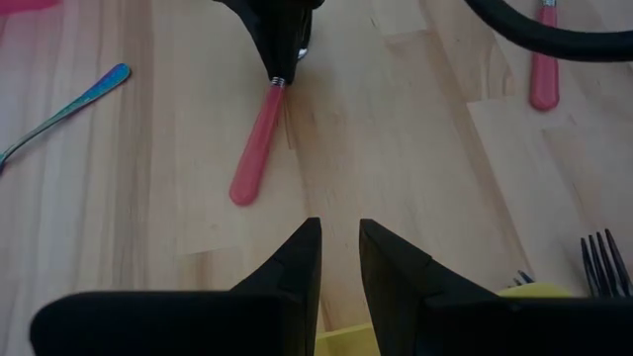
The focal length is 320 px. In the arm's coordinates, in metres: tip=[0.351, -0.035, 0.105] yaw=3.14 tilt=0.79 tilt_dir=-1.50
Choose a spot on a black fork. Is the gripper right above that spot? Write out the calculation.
Black fork: pixel (605, 268)
Going straight down, the gripper lands at: (347, 281)
Error right in the picture ≈ 0.164 m
Error up in the picture ≈ 0.005 m
Picture right, in the arm's axes = (cos(yaw), sin(yaw)) = (cos(3.14), sin(3.14)) = (-1.000, 0.002)
Picture up, in the arm's axes = (-sin(yaw), cos(yaw)) = (-0.002, -1.000)
Move = error right × picture right + error up × picture up = 0.164 × (-1.000, 0.002) + 0.005 × (-0.002, -1.000) = (-0.164, -0.005) m
New position = tip + move = (0.351, -0.035) + (-0.164, -0.005) = (0.187, -0.040) m
Length of the move = √((-0.164)² + (-0.005)²) = 0.164 m
Lined up (within 0.02 m)? 0.164 ≥ 0.02, so no
